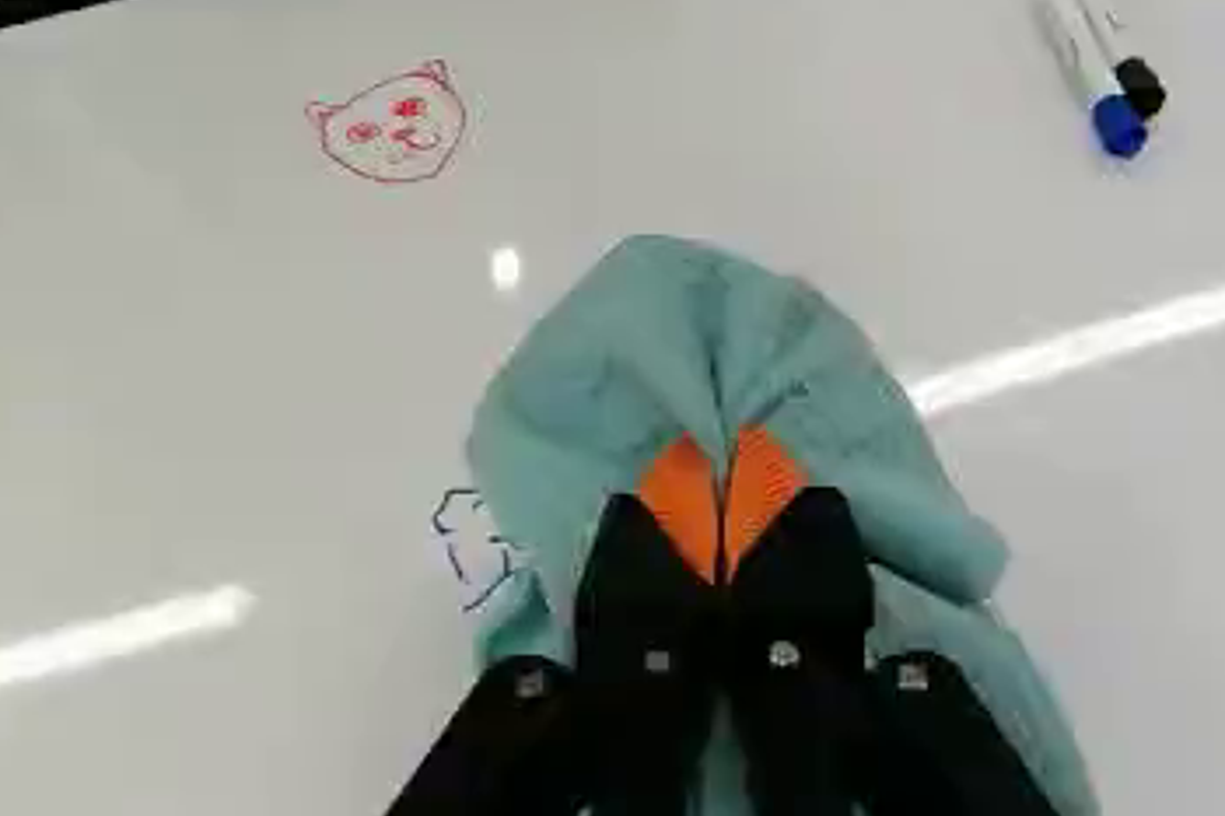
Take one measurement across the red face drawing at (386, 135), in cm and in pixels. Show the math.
Physical span ~ 7.2 cm
Endpoints: (328, 156), (463, 108)
Span in the image = sqrt((463 - 328)**2 + (156 - 108)**2) = 143 px
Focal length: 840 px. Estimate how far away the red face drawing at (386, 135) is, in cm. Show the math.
Depth = focal length * physical span / span in the image = 840 * 7.2 / 143 = 42.3 cm
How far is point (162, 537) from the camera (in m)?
0.311
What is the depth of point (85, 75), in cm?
47.0
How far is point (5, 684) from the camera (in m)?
0.282
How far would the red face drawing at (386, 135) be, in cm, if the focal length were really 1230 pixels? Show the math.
Depth = focal length * physical span / span in the image = 1230 * 7.2 / 143 = 61.9 cm
